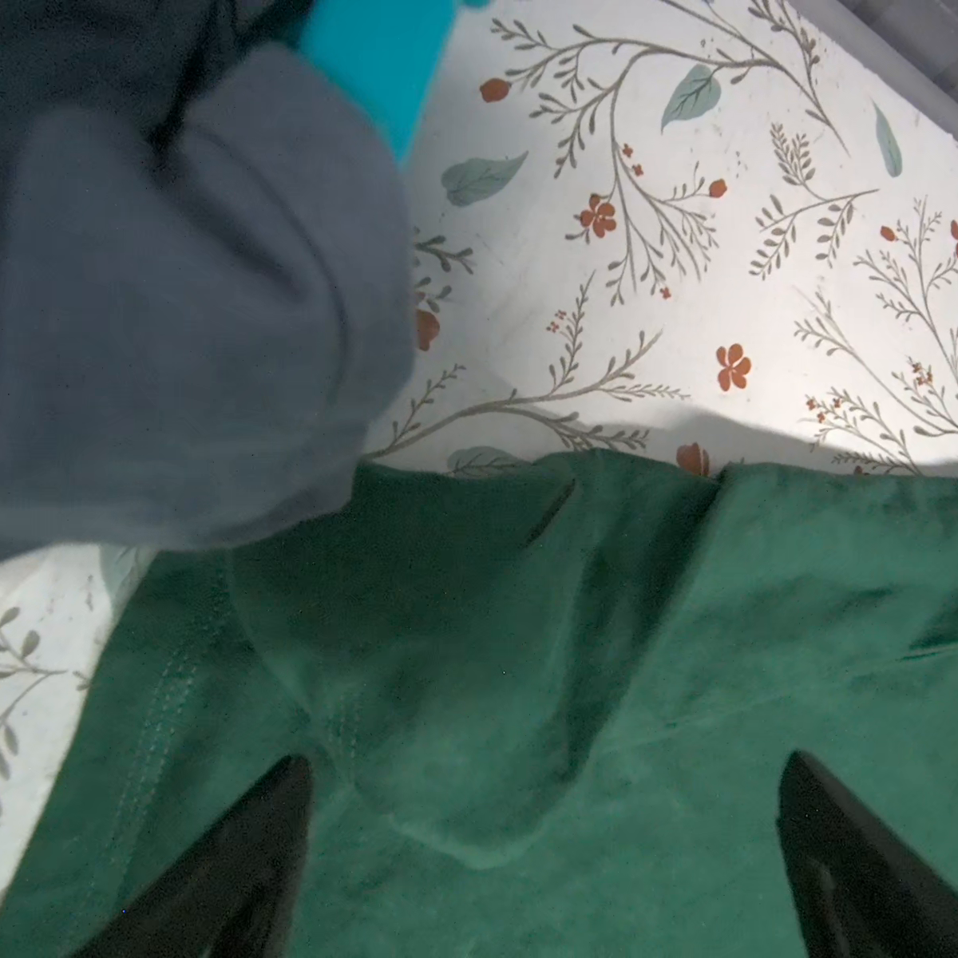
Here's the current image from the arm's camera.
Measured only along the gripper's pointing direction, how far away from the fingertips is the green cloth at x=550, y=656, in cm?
4.7 centimetres

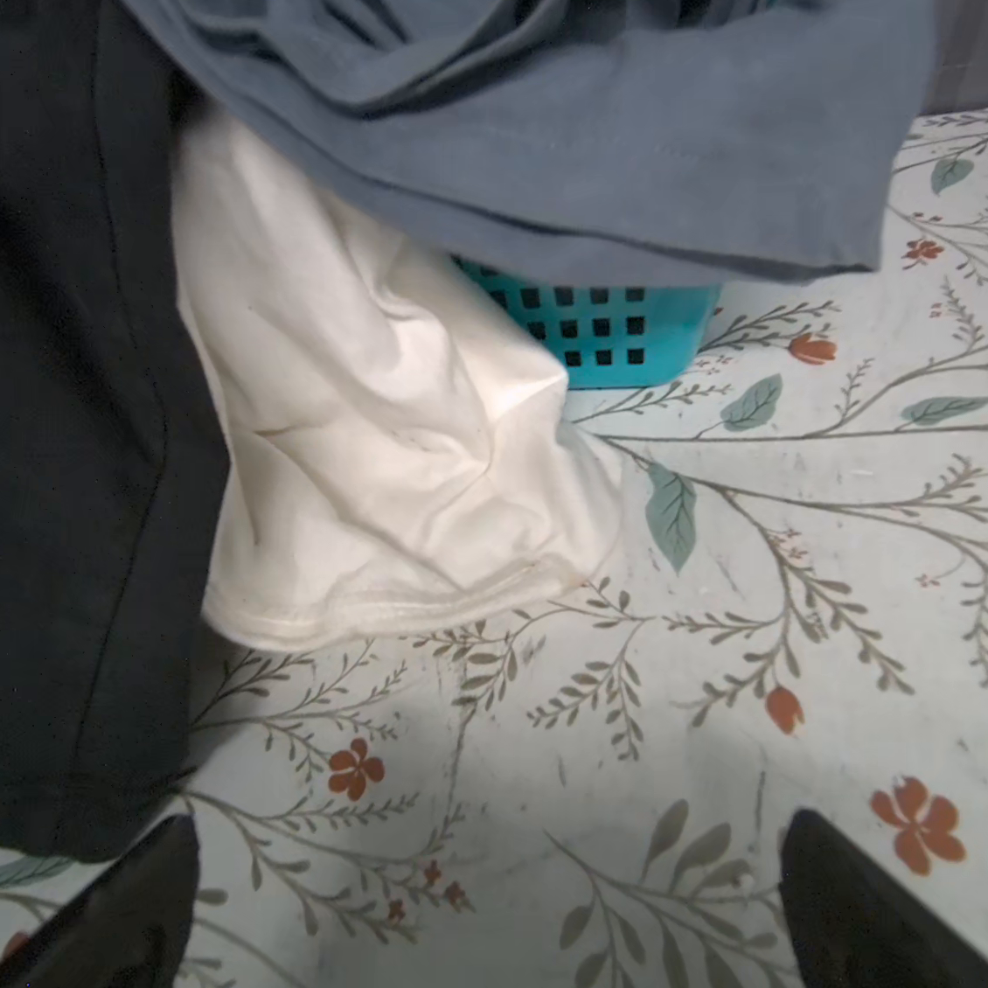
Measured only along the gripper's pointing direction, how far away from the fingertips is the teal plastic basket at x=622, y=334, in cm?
13.7 centimetres

